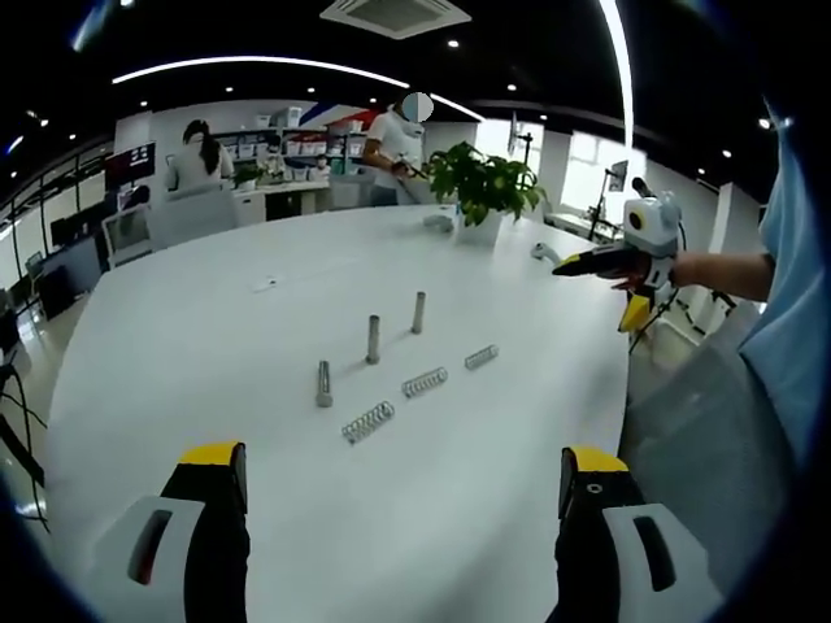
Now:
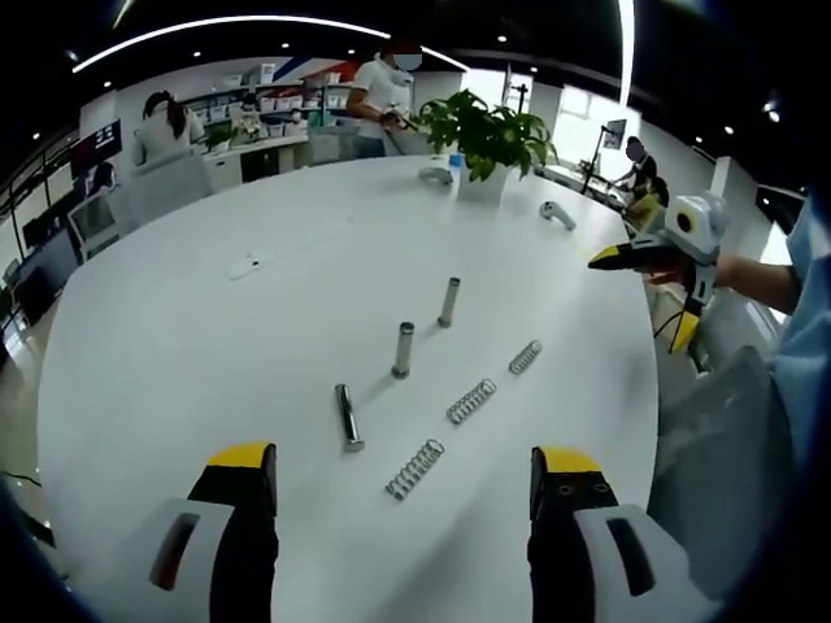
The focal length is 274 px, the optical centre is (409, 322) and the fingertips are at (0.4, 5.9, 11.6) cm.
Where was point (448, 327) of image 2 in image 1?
[419, 334]
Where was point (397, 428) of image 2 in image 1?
[362, 395]
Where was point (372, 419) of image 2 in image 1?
[343, 388]
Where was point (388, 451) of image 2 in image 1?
[351, 409]
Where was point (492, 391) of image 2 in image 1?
[445, 378]
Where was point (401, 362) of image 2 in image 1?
[372, 350]
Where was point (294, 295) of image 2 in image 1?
[299, 306]
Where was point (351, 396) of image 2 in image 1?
[330, 371]
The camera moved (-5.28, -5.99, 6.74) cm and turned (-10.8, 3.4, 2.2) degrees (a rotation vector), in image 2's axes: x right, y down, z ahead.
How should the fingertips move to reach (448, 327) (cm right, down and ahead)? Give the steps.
Match in image 1: (419, 334)
Lens distortion: small
Corrected for the turn = (419, 334) rotated by (10.8, -3.4, -2.2) degrees = (402, 282)
Parallax in x = 402 - 448 = -46 px
Pixels from centre = 402 - 409 = -7 px
Depth = (focal length × move right - pixels from centre × move ahead) / parallax = (274 × (-5.28) - (-7) × 6.74) / (-46) = (-1446.72 - (-47.18)) / (-46) = -1399.54 / (-46) = 30.4 cm
Right of the camera = (x - centre x) × depth / focal length = (448 - 409) × 30.4 / 274 = 4.3 cm
Down from the camera = (y - centre y) × depth / focal length = (327 - 322) × 30.4 / 274 = 0.6 cm
Offset = (right, down, depth) - fingertips = (4.3, 0.6, 30.4) - (0.4, 5.9, 11.6) = (3.9, -5.3, 18.8) cm
Between the fingers? no
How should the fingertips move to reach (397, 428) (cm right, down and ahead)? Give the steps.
Match in image 1: (362, 395)
Lens distortion: small
Corrected for the turn = (362, 395) rotated by (10.8, -3.4, -2.2) degrees = (349, 344)
Parallax in y = 344 - 428 = -84 px
Pixels from centre = 344 - 322 = 22 px
Depth = (focal length × move down - pixels from centre × move ahead) / parallax = (274 × (-5.99) - 22 × 6.74) / (-84) = (-1641.26 - 148.28) / (-84) = -1789.54 / (-84) = 21.3 cm
Right of the camera ≈ -0.9 cm
Down from the camera ≈ 8.8 cm
Offset = (right, down, depth) - fingertips = (-0.9, 8.8, 21.3) - (0.4, 5.9, 11.6) = (-1.3, 2.9, 9.7) cm
Between the fingers? no
